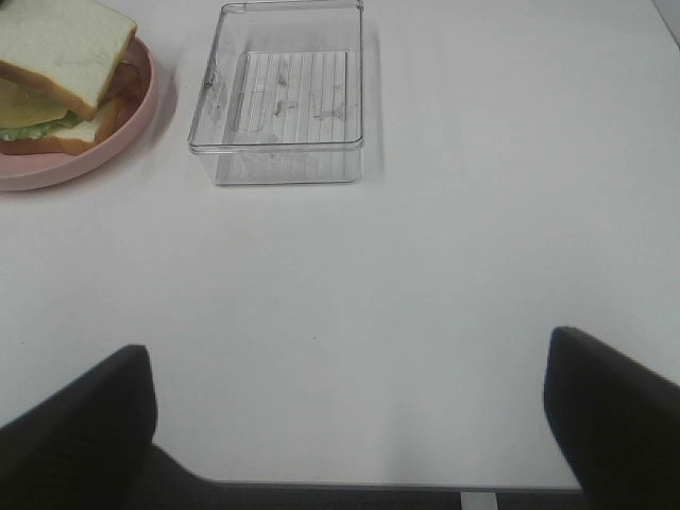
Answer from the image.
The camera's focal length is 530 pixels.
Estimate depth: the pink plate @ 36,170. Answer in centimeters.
Roughly 41.5 centimeters.
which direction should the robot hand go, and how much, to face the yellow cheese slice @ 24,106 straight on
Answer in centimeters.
25.6 centimeters to the left, 1.2 centimeters up.
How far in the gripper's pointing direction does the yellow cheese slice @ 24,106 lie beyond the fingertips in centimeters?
Roughly 36.3 centimeters.
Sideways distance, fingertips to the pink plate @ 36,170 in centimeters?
22.8 centimeters to the left.
